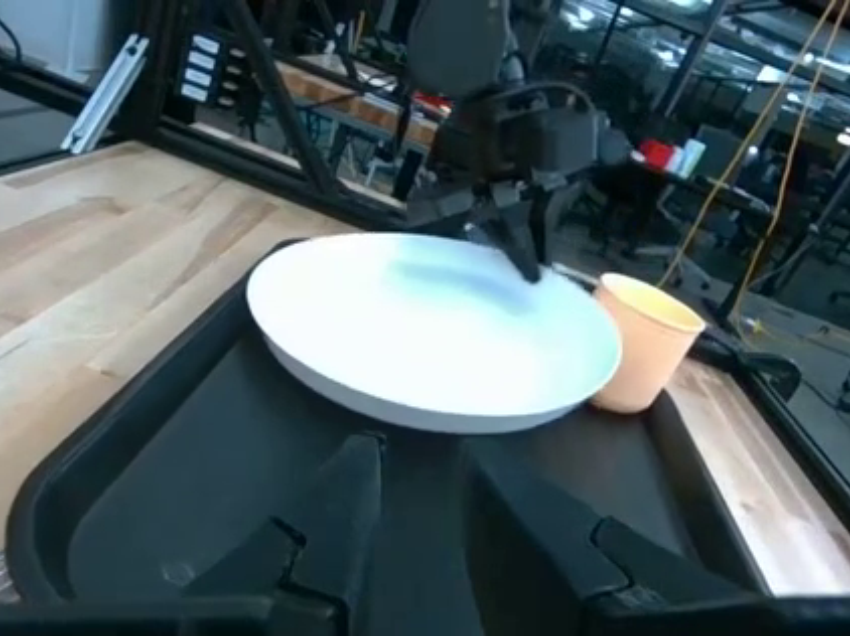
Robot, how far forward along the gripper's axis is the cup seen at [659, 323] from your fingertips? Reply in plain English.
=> The approach-axis offset between the TCP and the cup seen at [659, 323] is 37.1 cm.
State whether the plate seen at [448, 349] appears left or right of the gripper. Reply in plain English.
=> To reach the plate seen at [448, 349], the hand has to go right.
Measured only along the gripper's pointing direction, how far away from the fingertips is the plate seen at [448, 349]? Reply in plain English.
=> Along where the gripper points, the separation between its tips and the plate seen at [448, 349] is 34.7 cm.
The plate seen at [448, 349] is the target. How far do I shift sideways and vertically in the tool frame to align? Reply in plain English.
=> Aligning the claw with the plate seen at [448, 349] in the gripper frame takes 4.2 cm right and 9.9 cm down.
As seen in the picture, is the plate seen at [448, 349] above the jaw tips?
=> Yes.
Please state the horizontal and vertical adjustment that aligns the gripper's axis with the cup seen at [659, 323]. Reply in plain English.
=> The alignment correction needed for the cup seen at [659, 323] in the end effector's frame is 20.2 cm right and 8.7 cm down.
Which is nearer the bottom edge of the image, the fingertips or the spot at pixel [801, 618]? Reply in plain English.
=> The spot at pixel [801, 618] is closer to the bottom edge than the fingertips.
